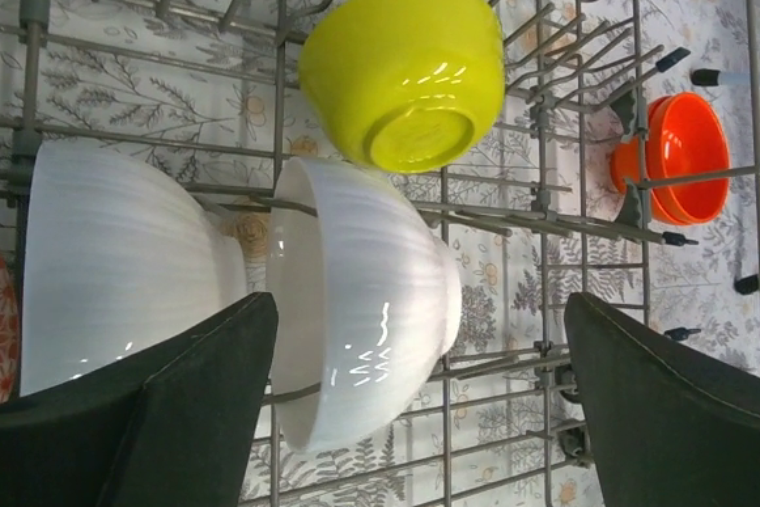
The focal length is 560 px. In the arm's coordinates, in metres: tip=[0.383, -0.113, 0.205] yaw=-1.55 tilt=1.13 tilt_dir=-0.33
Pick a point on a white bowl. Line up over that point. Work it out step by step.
White bowl: at (361, 269)
Where the gripper would land: (352, 298)
Gap right in the image ≈ 0.003 m
Gap up in the image ≈ 0.009 m
Image right, in the arm's axes = (cos(yaw), sin(yaw)) = (cos(-1.55), sin(-1.55)) = (0.021, -1.000)
Image up, in the arm's axes = (-sin(yaw), cos(yaw)) = (1.000, 0.021)
Move = gap right * image right + gap up * image up = 0.003 * (0.021, -1.000) + 0.009 * (1.000, 0.021) = (0.009, -0.003) m
Goal = tip + move = (0.383, -0.113) + (0.009, -0.003) = (0.392, -0.116) m
Length of the move = sqrt(0.009^2 + (-0.003)^2) = 0.009 m
Already lined up (within 0.02 m)? 0.009 < 0.02, so yes
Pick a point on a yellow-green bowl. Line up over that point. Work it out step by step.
Yellow-green bowl: at (399, 62)
Where the gripper would land: (352, 298)
Gap right in the image ≈ 0.043 m
Gap up in the image ≈ 0.105 m
Image right, in the arm's axes = (cos(yaw), sin(yaw)) = (cos(-1.55), sin(-1.55)) = (0.021, -1.000)
Image up, in the arm's axes = (-sin(yaw), cos(yaw)) = (1.000, 0.021)
Move = gap right * image right + gap up * image up = 0.043 * (0.021, -1.000) + 0.105 * (1.000, 0.021) = (0.106, -0.041) m
Goal = tip + move = (0.383, -0.113) + (0.106, -0.041) = (0.489, -0.154) m
Length of the move = sqrt(0.106^2 + (-0.041)^2) = 0.114 m
Already lined up (within 0.02 m)? 0.114 >= 0.02, so no
